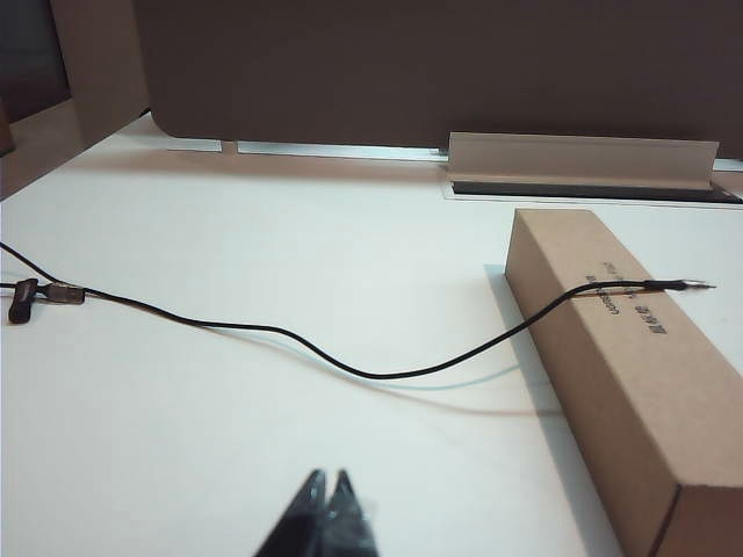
For alignment with the cardboard box near (633,360), what lateral step should the arm take?
The horizontal offset in the image from the tool tip to the cardboard box near (633,360) is 5.4 inches to the right.
